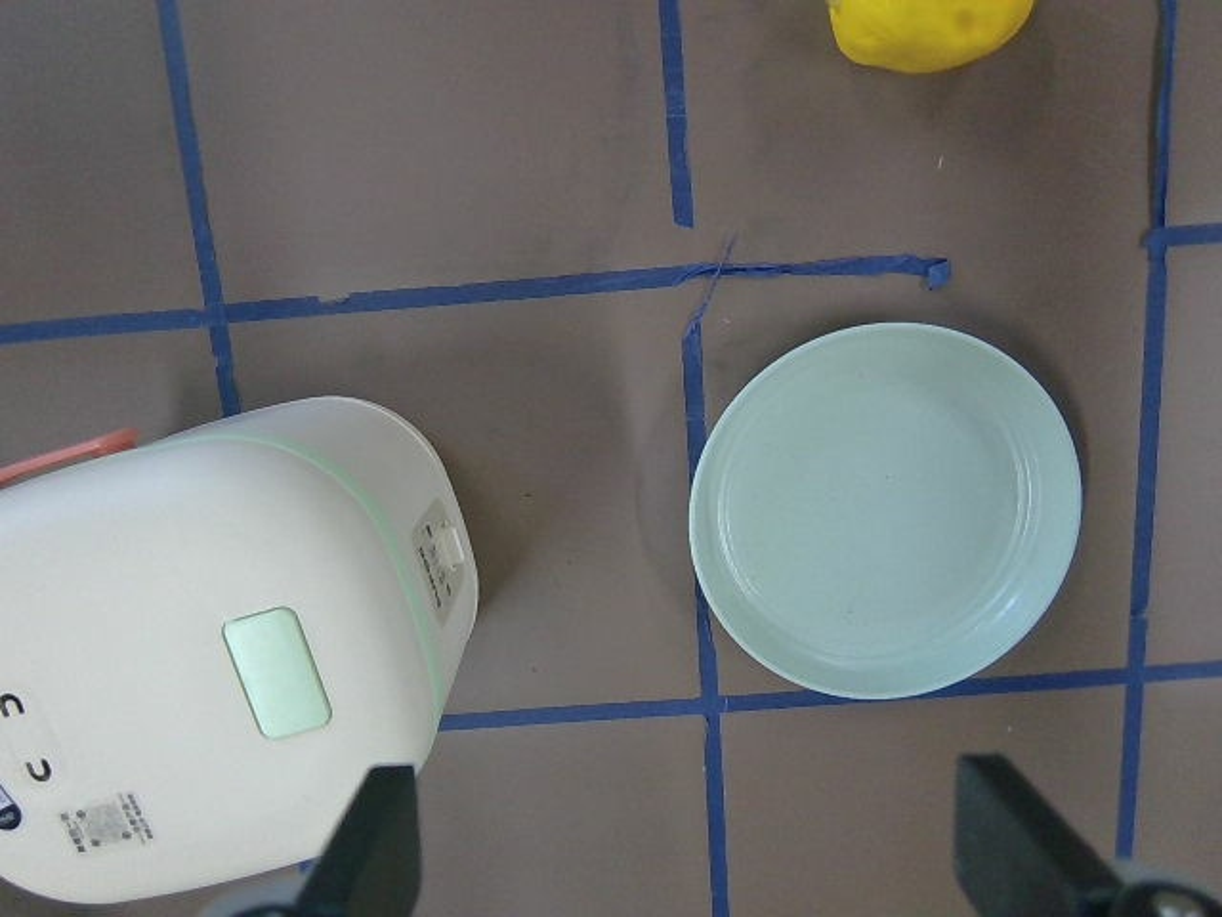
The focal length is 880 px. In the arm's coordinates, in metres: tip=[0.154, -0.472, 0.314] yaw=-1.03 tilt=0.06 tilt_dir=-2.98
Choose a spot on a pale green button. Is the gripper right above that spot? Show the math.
Pale green button: at (270, 650)
Going straight down, the gripper lands at: (653, 477)
Gap right in the picture ≈ -0.132 m
Gap up in the picture ≈ -0.025 m
Picture right, in the arm's axes = (cos(yaw), sin(yaw)) = (cos(-1.03), sin(-1.03)) = (0.515, -0.857)
Picture up, in the arm's axes = (-sin(yaw), cos(yaw)) = (0.857, 0.515)
Move = gap right × picture right + gap up × picture up = -0.132 × (0.515, -0.857) + (-0.025) × (0.857, 0.515) = (-0.089, 0.100) m
New position = tip + move = (0.154, -0.472) + (-0.089, 0.100) = (0.065, -0.372) m
Distance to move = √((-0.089)² + 0.100²) = 0.134 m
Lined up (within 0.02 m)? 0.134 ≥ 0.02, so no
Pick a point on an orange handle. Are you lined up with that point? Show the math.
Orange handle: at (121, 440)
Going straight down, the gripper lands at: (653, 477)
Gap right in the picture ≈ -0.201 m
Gap up in the picture ≈ 0.042 m
Picture right, in the arm's axes = (cos(yaw), sin(yaw)) = (cos(-1.03), sin(-1.03)) = (0.515, -0.857)
Picture up, in the arm's axes = (-sin(yaw), cos(yaw)) = (0.857, 0.515)
Move = gap right × picture right + gap up × picture up = -0.201 × (0.515, -0.857) + 0.042 × (0.857, 0.515) = (-0.068, 0.194) m
New position = tip + move = (0.154, -0.472) + (-0.068, 0.194) = (0.086, -0.278) m
Distance to move = √((-0.068)² + 0.194²) = 0.206 m
Lined up (within 0.02 m)? 0.206 ≥ 0.02, so no
